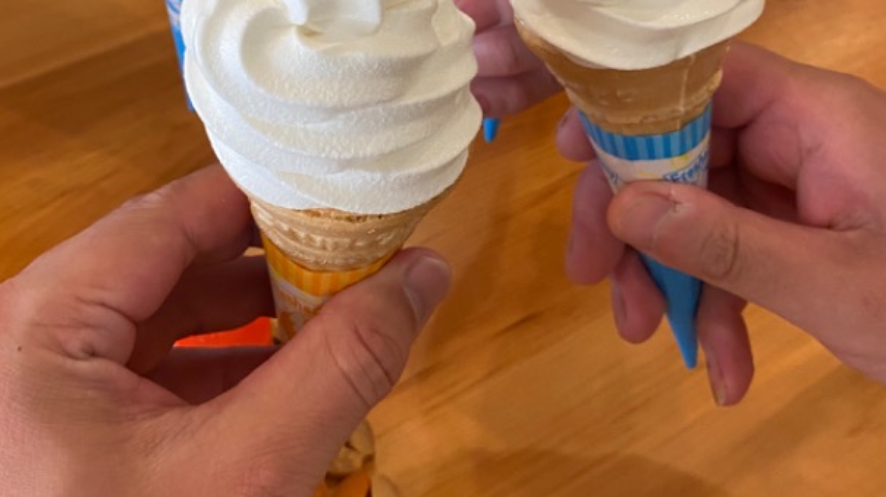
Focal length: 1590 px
### If you measured straight from the waffle cone seen at (635, 88) to the cone's blue paper wrapper seen at (662, 167) with a ruler, what would you get?
about 38 millimetres

### How far is the waffle cone seen at (635, 88) from me, looking through this camera?
about 422 millimetres

### the depth at the cone's blue paper wrapper seen at (662, 167)?
about 449 millimetres

### Estimate depth: the spot at pixel (782, 291).
about 399 millimetres

### From the camera's point of view, is the spot at pixel (650, 291) or the spot at pixel (50, 91) farther away?
the spot at pixel (50, 91)

### Could you work out the distance between the spot at pixel (50, 91) and the spot at pixel (782, 291)?
about 258 millimetres

